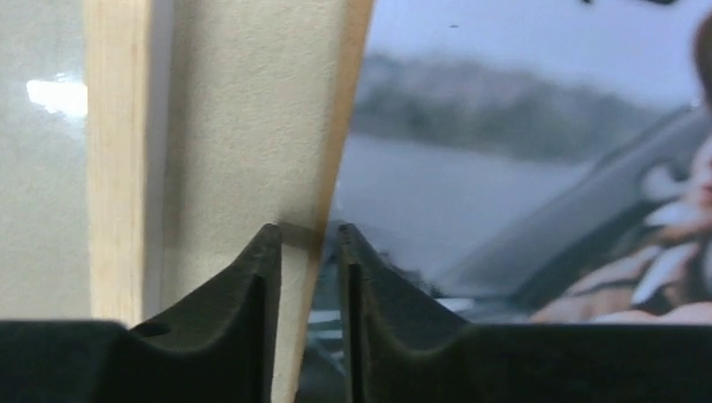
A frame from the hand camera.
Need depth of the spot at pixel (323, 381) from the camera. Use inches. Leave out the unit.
7
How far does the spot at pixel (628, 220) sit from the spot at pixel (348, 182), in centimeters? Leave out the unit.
9
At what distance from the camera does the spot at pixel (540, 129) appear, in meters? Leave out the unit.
0.14
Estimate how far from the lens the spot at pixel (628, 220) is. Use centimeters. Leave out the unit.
16
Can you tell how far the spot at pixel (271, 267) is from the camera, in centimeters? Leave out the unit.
11
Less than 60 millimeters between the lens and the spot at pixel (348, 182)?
no
